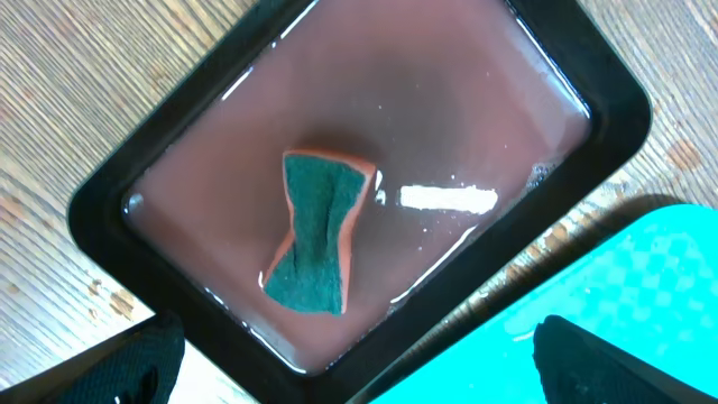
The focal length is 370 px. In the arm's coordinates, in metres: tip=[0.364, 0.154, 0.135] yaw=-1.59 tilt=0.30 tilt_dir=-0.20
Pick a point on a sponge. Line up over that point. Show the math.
Sponge: at (316, 229)
Where the gripper would land: (347, 229)
Gap right in the image ≈ -0.017 m
Gap up in the image ≈ 0.001 m
Image right, in the arm's axes = (cos(yaw), sin(yaw)) = (cos(-1.59), sin(-1.59)) = (-0.019, -1.000)
Image up, in the arm's axes = (-sin(yaw), cos(yaw)) = (1.000, -0.019)
Move = gap right · image right + gap up · image up = -0.017 · (-0.019, -1.000) + 0.001 · (1.000, -0.019) = (0.001, 0.017) m
Goal = tip + move = (0.364, 0.154) + (0.001, 0.017) = (0.365, 0.171) m
Length of the move = √(0.001² + 0.017²) = 0.017 m
Lined up to begin with (within 0.02 m)? 0.017 < 0.02, so yes
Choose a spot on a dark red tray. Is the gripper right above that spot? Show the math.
Dark red tray: at (169, 168)
Where the gripper would land: (347, 229)
Gap right in the image ≈ -0.108 m
Gap up in the image ≈ 0.032 m
Image right, in the arm's axes = (cos(yaw), sin(yaw)) = (cos(-1.59), sin(-1.59)) = (-0.019, -1.000)
Image up, in the arm's axes = (-sin(yaw), cos(yaw)) = (1.000, -0.019)
Move = gap right · image right + gap up · image up = -0.108 · (-0.019, -1.000) + 0.032 · (1.000, -0.019) = (0.034, 0.107) m
Goal = tip + move = (0.364, 0.154) + (0.034, 0.107) = (0.398, 0.261) m
Length of the move = √(0.034² + 0.107²) = 0.112 m
Lined up (within 0.02 m)? 0.112 ≥ 0.02, so no
